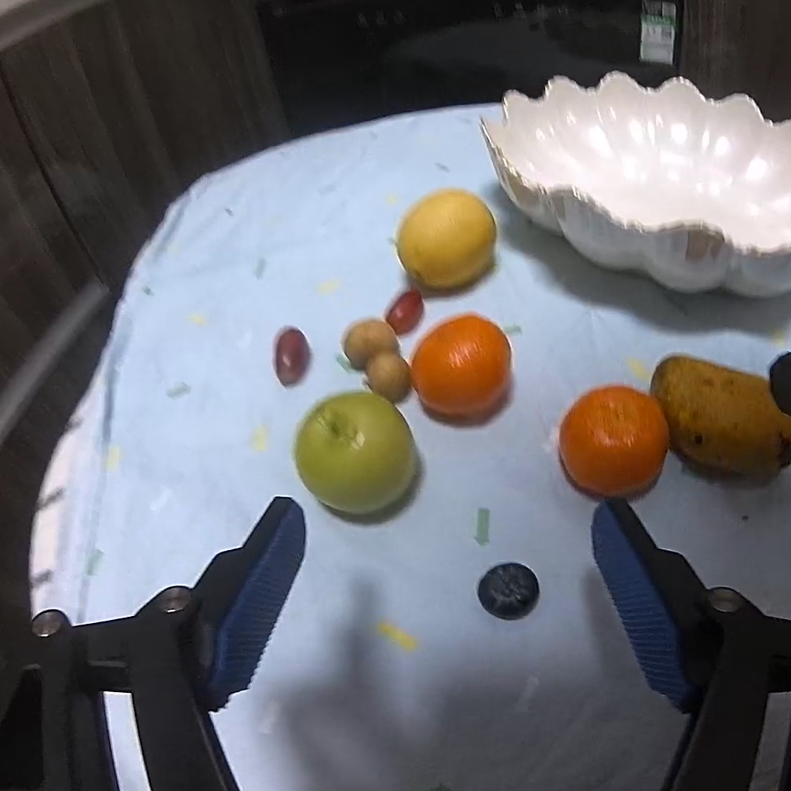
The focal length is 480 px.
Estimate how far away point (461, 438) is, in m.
0.215
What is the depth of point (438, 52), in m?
0.542
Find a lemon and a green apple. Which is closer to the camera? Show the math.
Lemon: pixel (446, 239), depth ≈ 25.4 cm
Green apple: pixel (355, 452), depth ≈ 17.0 cm
Comparison: 17.0 < 25.4
Closer to the camera: green apple
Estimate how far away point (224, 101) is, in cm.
59.0
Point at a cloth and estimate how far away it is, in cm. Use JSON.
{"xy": [402, 724], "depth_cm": 13.6}
